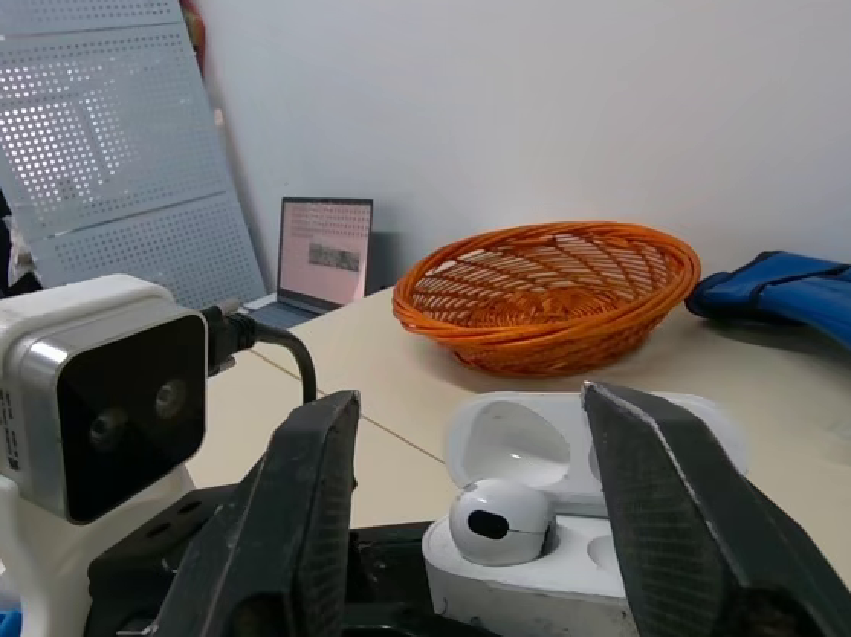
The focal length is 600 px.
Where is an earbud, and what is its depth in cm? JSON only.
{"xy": [501, 520], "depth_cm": 10.7}
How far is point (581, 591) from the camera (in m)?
0.10
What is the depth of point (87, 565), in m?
0.14
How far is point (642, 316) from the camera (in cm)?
44.0
